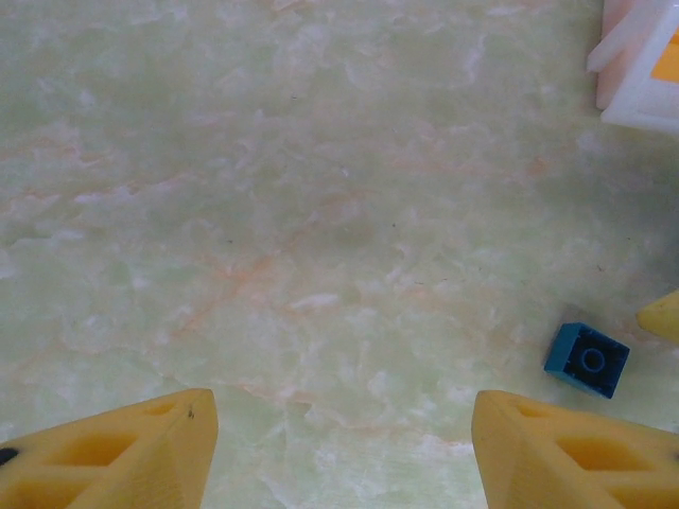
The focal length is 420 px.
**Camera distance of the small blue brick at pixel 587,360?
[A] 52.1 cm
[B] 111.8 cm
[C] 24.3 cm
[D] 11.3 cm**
C

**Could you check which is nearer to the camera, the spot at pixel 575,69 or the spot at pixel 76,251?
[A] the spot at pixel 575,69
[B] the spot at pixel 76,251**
B

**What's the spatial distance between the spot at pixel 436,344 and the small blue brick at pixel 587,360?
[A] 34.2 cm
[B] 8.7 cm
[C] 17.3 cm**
B

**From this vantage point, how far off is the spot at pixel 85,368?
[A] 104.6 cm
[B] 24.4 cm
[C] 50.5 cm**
B

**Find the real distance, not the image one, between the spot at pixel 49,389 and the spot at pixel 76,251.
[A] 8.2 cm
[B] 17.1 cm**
A

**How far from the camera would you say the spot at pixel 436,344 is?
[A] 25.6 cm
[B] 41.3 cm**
A

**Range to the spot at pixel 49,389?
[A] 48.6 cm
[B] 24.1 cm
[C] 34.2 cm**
B

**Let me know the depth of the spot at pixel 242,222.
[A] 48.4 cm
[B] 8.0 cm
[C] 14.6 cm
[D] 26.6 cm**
D

